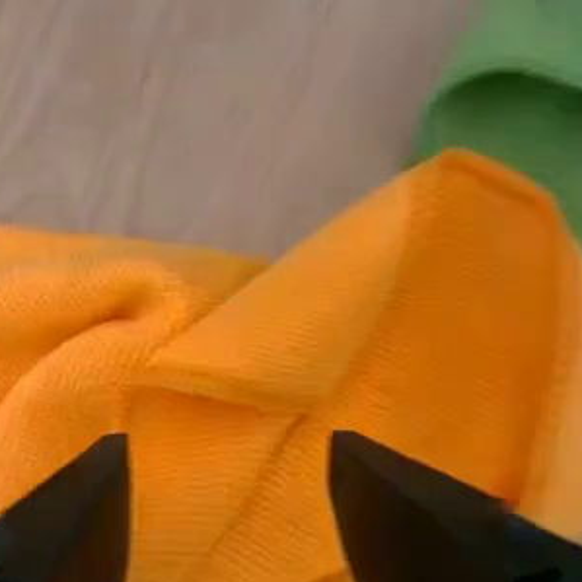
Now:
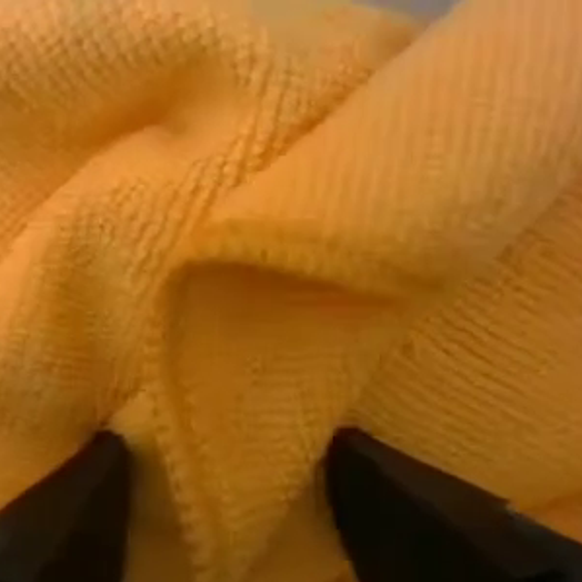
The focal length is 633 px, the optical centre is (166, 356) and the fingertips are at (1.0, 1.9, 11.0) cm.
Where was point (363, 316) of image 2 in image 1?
[253, 423]
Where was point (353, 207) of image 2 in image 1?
[234, 356]
